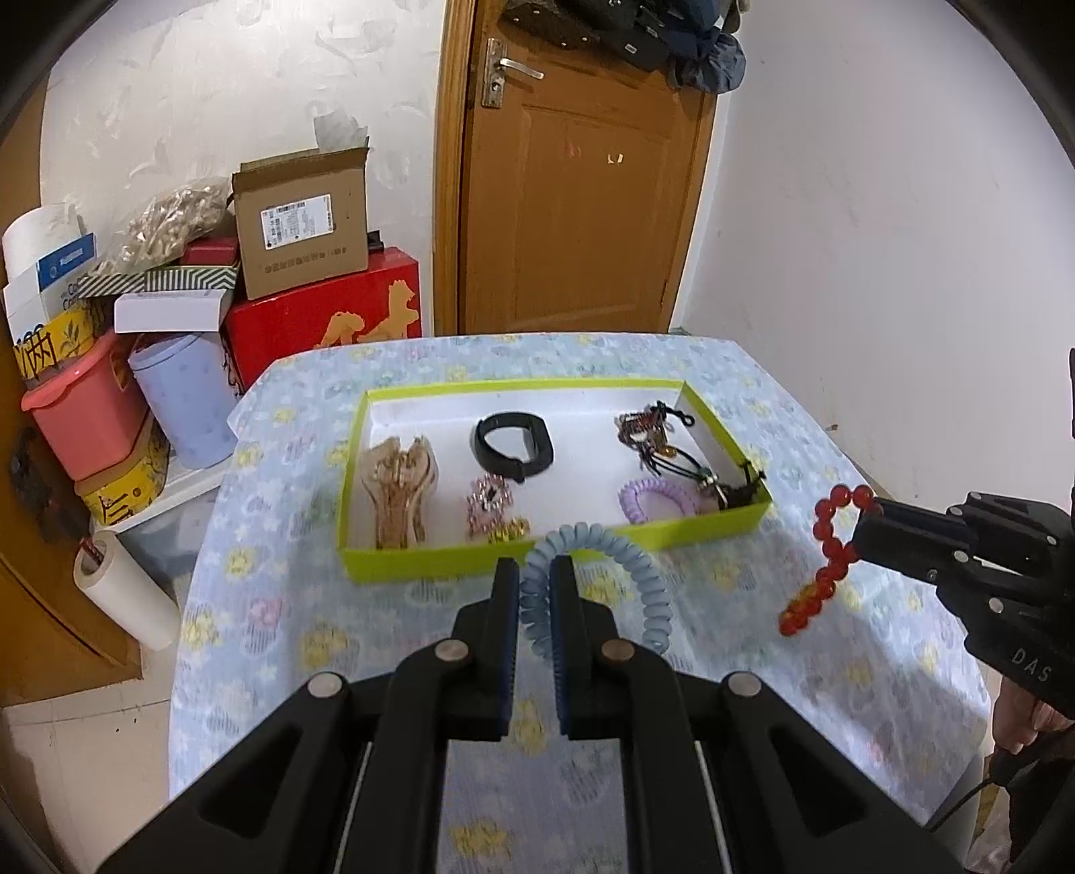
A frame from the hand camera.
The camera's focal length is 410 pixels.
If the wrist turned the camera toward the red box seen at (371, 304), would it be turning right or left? left
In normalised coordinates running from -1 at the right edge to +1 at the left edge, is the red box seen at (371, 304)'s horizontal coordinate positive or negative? positive
